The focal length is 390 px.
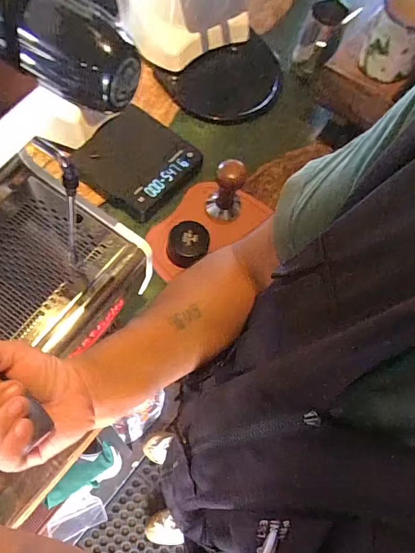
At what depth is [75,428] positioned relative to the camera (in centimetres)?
29.7

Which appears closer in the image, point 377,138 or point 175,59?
point 377,138

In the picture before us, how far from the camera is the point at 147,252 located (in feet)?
1.603

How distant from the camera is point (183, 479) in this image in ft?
1.257

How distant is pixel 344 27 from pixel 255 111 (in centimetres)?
19.1

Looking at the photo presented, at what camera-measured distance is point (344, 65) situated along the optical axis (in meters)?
0.741

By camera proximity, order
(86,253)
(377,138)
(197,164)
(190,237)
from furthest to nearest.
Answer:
(197,164), (190,237), (86,253), (377,138)

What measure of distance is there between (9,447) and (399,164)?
0.306 meters

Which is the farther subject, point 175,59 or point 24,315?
point 175,59

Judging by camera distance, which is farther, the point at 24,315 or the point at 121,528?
the point at 121,528

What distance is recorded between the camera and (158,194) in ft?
2.177

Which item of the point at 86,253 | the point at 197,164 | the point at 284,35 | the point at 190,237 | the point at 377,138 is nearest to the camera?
the point at 377,138

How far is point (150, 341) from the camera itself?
13.78 inches

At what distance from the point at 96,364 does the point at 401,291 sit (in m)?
0.229

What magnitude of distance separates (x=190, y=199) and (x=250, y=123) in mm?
196

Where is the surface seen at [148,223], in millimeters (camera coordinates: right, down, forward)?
(-103, -79, 670)

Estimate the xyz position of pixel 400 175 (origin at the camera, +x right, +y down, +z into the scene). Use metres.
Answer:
(0.106, -0.051, 0.262)

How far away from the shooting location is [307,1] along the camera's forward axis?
99.6 cm

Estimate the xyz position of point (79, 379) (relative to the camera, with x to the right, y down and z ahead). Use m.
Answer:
(-0.111, 0.088, 0.312)

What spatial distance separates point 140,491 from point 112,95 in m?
1.290

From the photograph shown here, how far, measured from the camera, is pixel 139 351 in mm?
345

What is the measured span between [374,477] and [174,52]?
0.807m

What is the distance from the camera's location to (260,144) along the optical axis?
2.610 ft
